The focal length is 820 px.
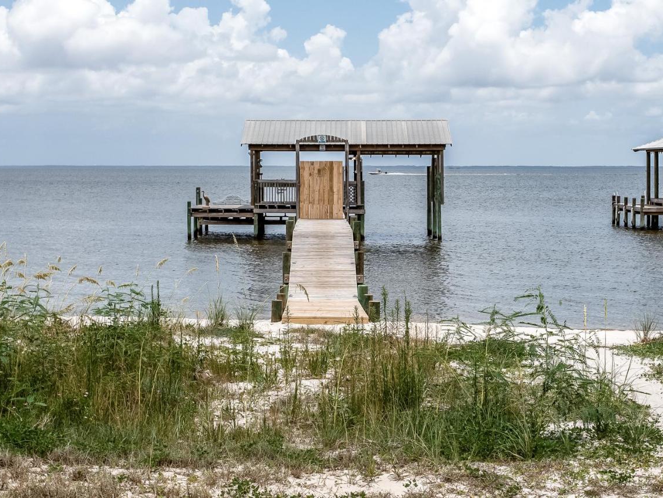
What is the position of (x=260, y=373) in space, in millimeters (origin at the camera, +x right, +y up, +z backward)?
(-682, -1190, -7850)

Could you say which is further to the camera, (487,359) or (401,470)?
(487,359)

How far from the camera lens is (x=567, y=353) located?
7379mm

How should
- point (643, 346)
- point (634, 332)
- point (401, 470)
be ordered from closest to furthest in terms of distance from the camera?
point (401, 470) < point (643, 346) < point (634, 332)

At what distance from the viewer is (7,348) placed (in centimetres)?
699

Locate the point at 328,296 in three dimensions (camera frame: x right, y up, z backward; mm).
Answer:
(-49, -796, -13649)

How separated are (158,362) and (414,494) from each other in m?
2.98

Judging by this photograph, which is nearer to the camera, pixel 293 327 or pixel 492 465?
pixel 492 465

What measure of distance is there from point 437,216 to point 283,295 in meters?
23.7

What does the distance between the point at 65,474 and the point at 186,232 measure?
1354 inches

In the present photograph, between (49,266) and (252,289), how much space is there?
40.7ft

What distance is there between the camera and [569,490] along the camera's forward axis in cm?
534

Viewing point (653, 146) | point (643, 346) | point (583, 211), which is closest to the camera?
point (643, 346)

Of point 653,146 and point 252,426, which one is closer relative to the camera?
point 252,426

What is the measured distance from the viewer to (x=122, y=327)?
308 inches

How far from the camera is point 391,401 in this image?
22.0 feet

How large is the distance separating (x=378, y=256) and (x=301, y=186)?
631cm

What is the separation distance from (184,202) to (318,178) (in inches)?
2090

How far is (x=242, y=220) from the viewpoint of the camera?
113ft

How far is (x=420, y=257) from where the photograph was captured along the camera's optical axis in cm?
2878

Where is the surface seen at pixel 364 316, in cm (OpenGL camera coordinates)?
(48, -99, -1213)

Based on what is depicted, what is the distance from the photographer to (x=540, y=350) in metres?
9.10

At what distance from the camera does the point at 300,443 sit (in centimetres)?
615
